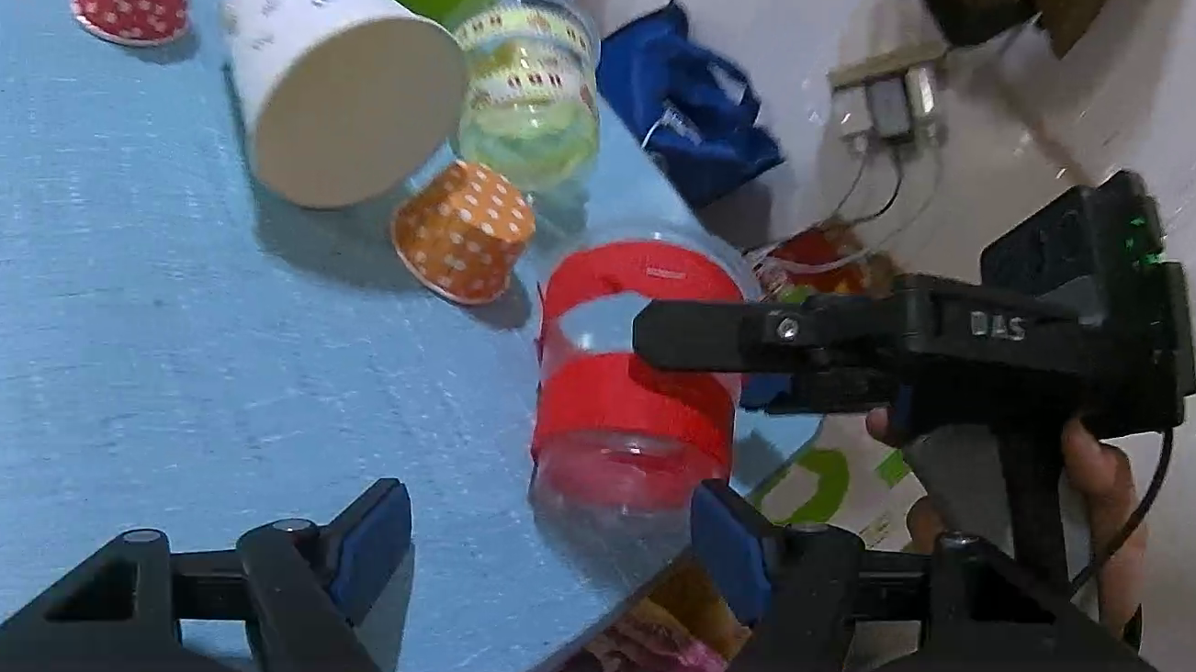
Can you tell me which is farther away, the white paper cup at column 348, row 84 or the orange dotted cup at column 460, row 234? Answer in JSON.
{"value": "orange dotted cup"}
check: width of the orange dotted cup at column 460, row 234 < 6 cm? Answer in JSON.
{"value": true}
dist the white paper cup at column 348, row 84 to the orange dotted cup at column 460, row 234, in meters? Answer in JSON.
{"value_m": 0.063}
